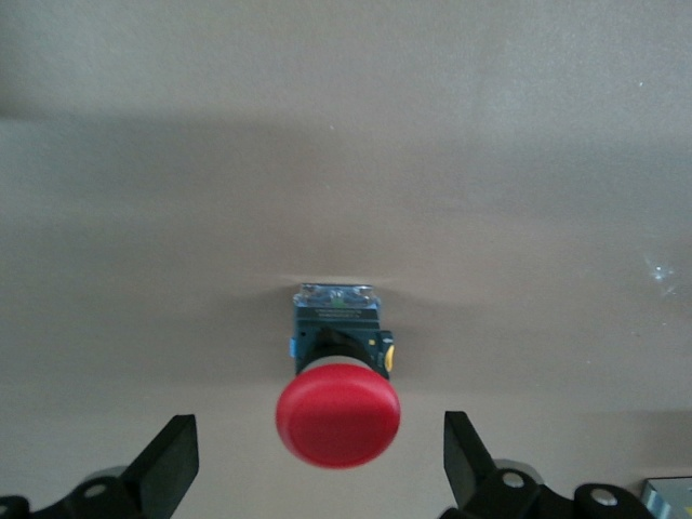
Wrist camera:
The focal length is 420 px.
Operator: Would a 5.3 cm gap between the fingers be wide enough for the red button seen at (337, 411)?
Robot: Yes
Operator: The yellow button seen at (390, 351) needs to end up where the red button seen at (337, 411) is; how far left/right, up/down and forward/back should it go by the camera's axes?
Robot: Left by 2.0 cm; down by 1.1 cm; back by 3.7 cm
